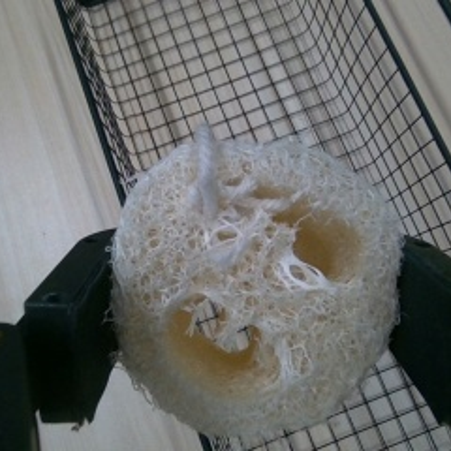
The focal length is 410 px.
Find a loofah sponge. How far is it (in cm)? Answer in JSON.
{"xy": [256, 254], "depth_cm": 7.6}
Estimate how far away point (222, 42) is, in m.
0.289
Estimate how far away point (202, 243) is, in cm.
7.7
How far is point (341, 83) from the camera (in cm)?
27.7
